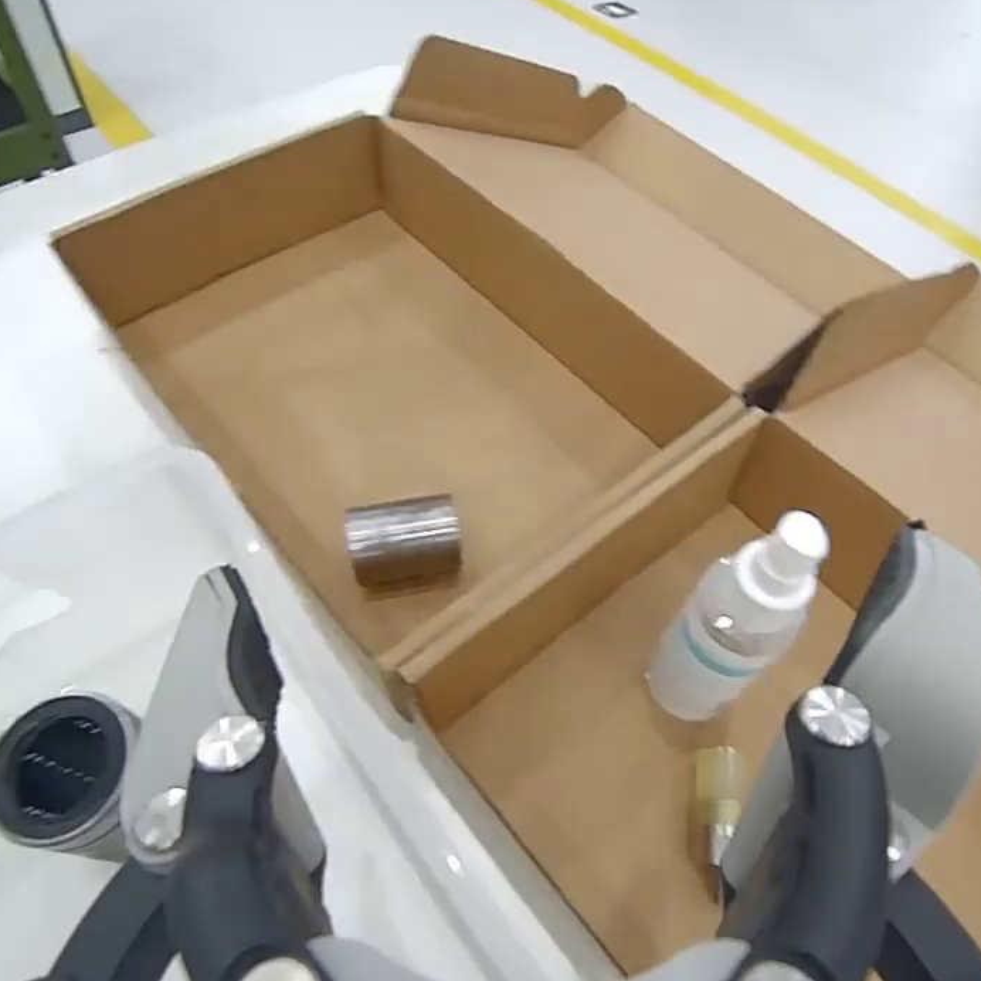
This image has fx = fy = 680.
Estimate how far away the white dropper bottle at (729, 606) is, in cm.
22.7
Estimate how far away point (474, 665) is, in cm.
27.7
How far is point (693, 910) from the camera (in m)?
0.27
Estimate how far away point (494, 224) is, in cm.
39.2
